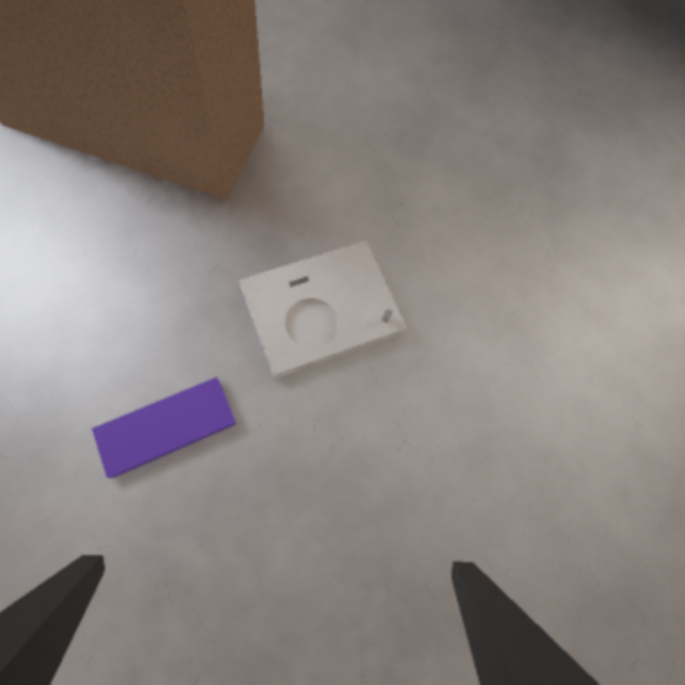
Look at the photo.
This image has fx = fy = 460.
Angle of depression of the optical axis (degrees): 70
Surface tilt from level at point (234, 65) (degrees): 90
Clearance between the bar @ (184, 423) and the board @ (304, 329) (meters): 0.03
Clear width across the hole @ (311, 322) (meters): 0.03
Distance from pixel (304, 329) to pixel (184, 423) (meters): 0.09
